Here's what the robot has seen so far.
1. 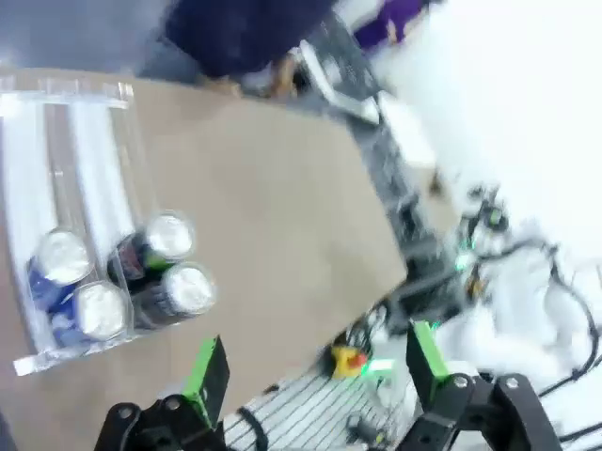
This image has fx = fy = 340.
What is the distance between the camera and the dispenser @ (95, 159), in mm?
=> Approx. 419 millimetres
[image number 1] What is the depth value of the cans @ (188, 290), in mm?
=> Approx. 320 millimetres
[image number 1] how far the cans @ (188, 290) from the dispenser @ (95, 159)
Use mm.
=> Approx. 274 millimetres
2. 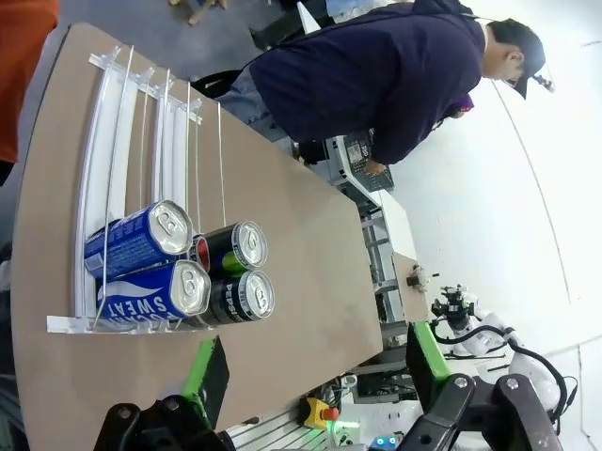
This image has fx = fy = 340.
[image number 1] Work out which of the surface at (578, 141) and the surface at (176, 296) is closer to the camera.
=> The surface at (176, 296)
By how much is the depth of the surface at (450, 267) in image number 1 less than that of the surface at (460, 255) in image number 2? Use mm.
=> 1426 millimetres
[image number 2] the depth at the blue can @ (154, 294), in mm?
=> Approx. 276 millimetres
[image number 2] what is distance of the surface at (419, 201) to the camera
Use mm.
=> Approx. 4300 millimetres
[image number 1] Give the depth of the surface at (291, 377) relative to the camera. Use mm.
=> Approx. 772 millimetres
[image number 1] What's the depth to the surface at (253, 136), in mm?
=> Approx. 748 millimetres
